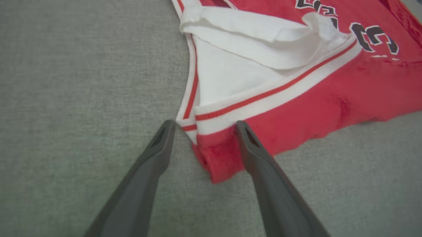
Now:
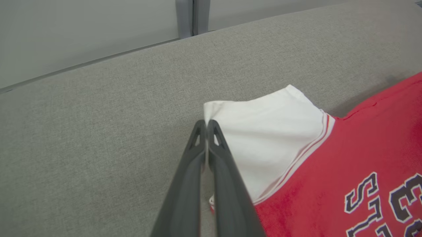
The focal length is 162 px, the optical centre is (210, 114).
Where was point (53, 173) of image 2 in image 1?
out of view
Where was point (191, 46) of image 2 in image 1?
out of view
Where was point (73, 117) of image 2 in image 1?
out of view
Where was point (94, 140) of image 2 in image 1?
out of view
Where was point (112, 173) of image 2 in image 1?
out of view
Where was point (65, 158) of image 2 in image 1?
out of view
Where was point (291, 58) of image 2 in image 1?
out of view
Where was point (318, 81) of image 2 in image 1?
out of view
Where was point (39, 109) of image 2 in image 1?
out of view
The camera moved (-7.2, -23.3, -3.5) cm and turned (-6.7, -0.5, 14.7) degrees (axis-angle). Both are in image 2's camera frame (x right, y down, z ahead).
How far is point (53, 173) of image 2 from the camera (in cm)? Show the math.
In image 1: out of view, so can't triangulate
Depth by eye ≈ 17.9 cm
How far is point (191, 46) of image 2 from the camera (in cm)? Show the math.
In image 1: out of view, so can't triangulate
Depth by eye ≈ 26.1 cm
